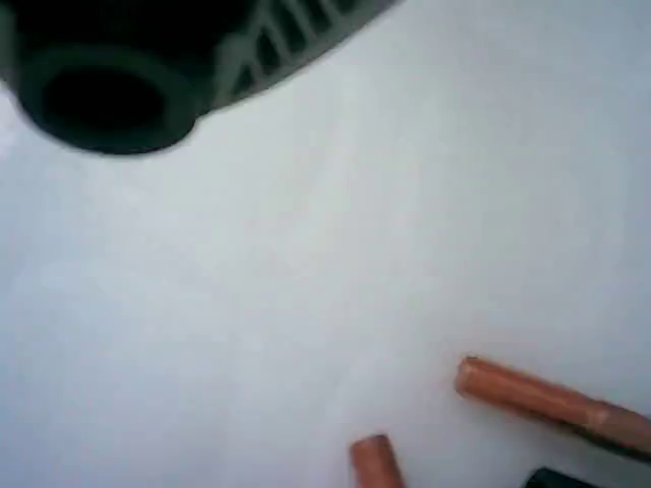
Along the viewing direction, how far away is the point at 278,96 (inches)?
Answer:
8.3 inches
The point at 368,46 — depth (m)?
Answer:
0.206 metres
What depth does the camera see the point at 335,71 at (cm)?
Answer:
20.9 centimetres
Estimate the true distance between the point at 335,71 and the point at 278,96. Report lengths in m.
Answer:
0.028 metres
